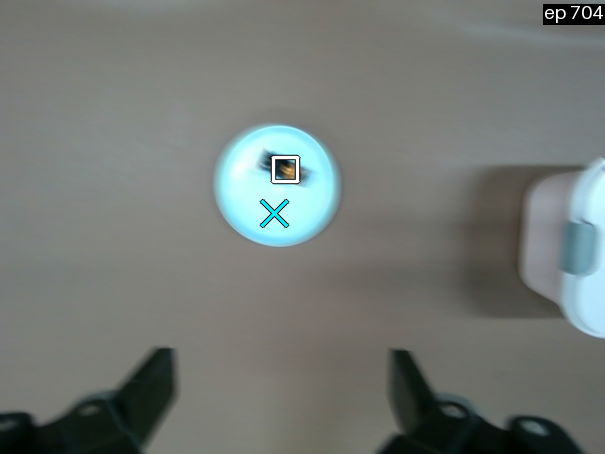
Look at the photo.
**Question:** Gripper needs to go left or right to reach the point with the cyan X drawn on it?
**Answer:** left

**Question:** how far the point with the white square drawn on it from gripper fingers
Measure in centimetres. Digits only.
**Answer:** 41.0

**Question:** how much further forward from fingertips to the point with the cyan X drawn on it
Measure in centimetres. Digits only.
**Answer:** 42.7

